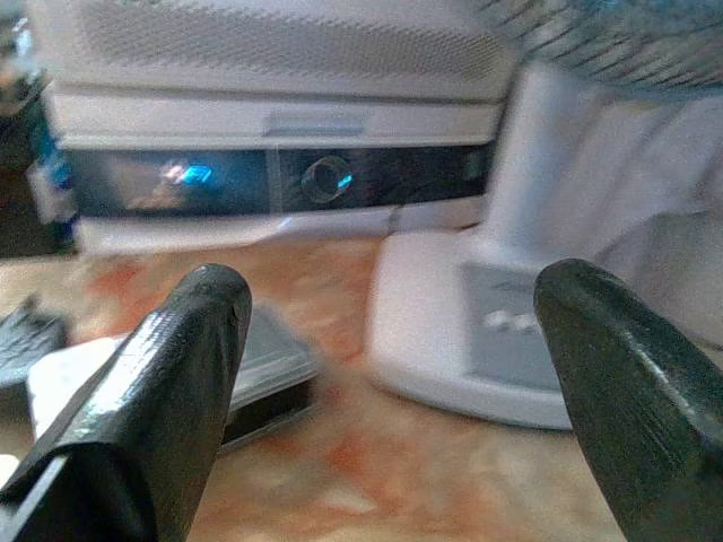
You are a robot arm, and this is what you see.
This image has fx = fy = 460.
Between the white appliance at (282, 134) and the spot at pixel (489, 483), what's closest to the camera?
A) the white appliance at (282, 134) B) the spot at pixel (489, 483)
B
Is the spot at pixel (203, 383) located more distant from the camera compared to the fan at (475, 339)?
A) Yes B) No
B
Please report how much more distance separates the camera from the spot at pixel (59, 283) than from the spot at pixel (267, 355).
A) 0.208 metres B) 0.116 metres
B
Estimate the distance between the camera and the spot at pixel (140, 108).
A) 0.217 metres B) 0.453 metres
B
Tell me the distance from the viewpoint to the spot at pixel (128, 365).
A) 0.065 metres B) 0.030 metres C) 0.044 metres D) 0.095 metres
A
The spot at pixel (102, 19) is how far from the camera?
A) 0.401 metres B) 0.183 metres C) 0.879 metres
A
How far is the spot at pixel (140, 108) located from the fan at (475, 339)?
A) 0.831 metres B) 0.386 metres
B
